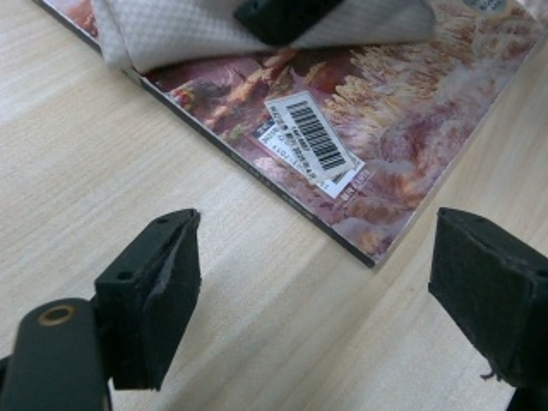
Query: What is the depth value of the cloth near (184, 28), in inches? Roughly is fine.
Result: Depth: 5 inches.
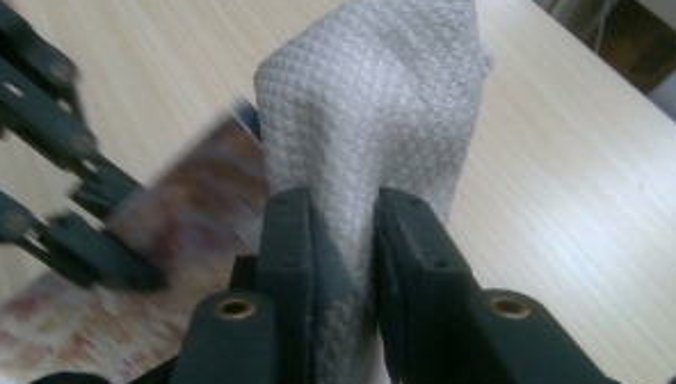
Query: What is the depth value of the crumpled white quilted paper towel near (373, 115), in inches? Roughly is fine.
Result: Depth: 4 inches.
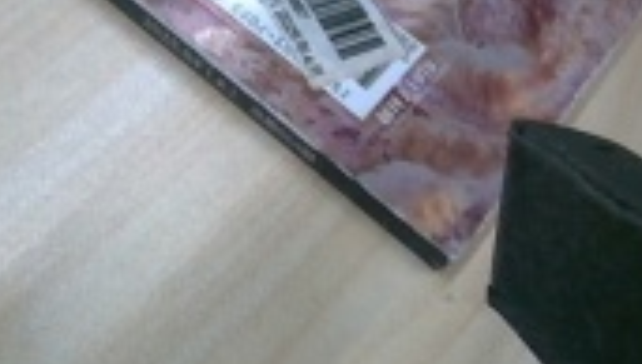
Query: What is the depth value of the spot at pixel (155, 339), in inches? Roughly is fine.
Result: Depth: 5 inches.
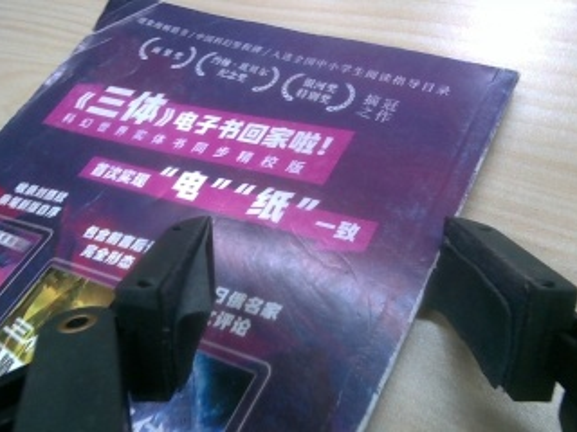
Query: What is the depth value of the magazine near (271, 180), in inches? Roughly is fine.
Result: Depth: 5 inches.
